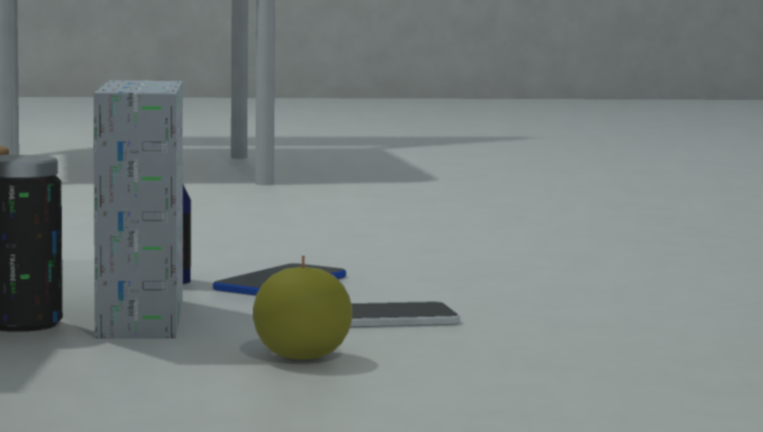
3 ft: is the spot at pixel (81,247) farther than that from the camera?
yes

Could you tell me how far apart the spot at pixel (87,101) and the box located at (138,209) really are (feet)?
approx. 9 ft

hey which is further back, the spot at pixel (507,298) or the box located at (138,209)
the spot at pixel (507,298)

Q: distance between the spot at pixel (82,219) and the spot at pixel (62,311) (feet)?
approx. 2 ft

